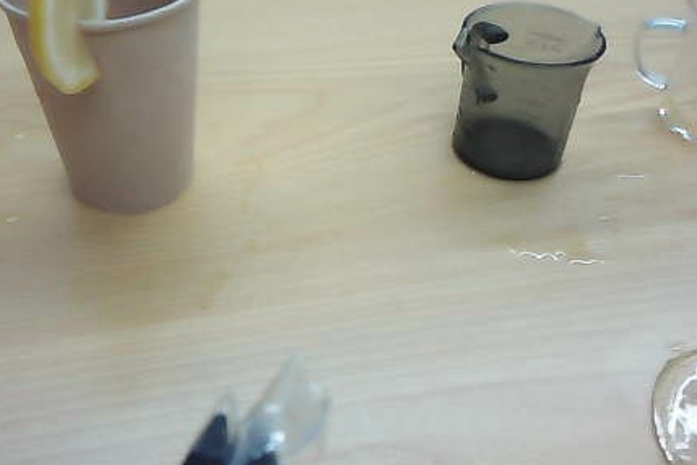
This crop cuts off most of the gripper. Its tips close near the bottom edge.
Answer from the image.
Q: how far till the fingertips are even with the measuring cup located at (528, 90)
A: 21.2 centimetres more.
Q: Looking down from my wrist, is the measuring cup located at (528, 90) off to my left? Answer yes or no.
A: no
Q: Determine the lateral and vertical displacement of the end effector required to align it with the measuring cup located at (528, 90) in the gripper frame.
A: You'd move 9.8 centimetres to the right and 4.5 centimetres down.
